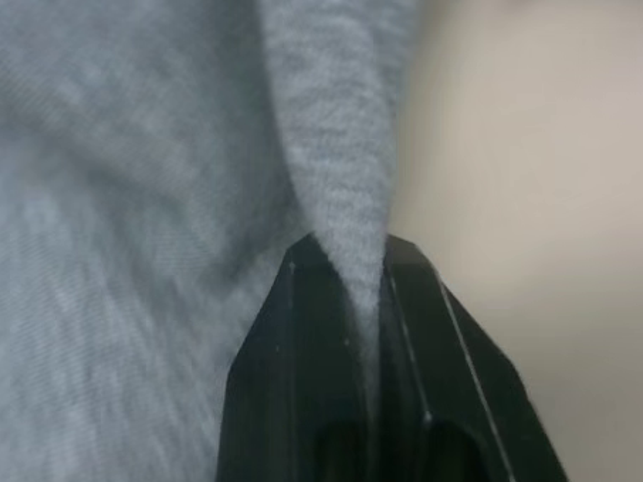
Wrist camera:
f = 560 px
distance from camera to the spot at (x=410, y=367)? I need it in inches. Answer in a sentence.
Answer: The camera is 2.5 inches from the spot at (x=410, y=367).
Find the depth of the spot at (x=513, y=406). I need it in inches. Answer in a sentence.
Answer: The camera is 2.5 inches from the spot at (x=513, y=406).
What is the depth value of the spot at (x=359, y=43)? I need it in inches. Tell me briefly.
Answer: Approximately 2.9 inches.
